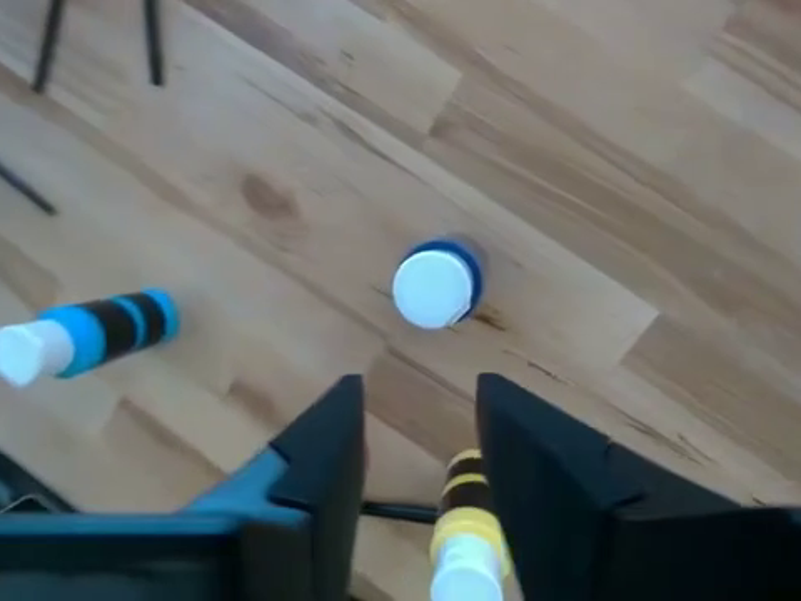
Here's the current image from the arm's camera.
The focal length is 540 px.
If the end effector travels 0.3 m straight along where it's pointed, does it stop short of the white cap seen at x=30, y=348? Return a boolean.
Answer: False
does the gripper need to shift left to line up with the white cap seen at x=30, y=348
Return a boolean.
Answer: True
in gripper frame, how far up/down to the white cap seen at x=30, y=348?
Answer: 0.044 m down
